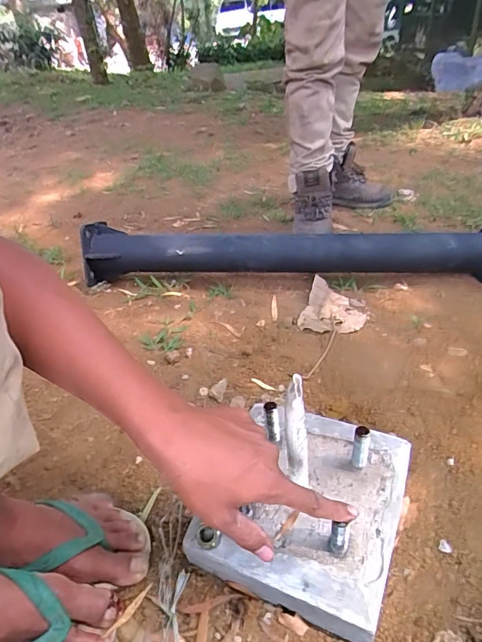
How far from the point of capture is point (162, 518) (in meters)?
0.501

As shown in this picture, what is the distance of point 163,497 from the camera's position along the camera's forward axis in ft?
1.711

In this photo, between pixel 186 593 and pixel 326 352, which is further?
pixel 326 352

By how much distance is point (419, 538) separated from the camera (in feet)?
1.562

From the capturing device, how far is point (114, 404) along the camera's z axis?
32.1cm

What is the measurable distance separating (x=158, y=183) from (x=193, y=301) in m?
1.045

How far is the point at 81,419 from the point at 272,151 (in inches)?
70.14

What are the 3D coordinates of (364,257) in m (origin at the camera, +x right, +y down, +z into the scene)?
(0.275, -0.142, 0.948)

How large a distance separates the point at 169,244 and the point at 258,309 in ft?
0.843

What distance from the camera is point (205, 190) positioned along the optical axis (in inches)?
65.71

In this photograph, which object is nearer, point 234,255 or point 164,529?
point 164,529

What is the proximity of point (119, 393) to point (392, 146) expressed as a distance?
2.028 metres

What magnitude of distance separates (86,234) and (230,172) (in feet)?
3.569

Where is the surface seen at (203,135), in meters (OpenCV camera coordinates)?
(-0.234, -1.132, 2.570)

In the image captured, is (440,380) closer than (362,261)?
Yes

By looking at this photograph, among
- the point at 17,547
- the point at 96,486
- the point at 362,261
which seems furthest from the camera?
the point at 362,261

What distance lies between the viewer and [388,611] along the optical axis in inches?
16.49

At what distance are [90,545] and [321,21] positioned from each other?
1152 mm

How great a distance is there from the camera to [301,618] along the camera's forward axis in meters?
0.412

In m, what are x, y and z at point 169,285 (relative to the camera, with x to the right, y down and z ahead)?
(-0.176, -0.086, 1.015)

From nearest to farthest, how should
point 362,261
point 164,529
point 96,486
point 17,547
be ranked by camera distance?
1. point 17,547
2. point 164,529
3. point 96,486
4. point 362,261

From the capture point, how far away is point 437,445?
1.979 ft

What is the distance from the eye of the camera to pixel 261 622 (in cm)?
41.8
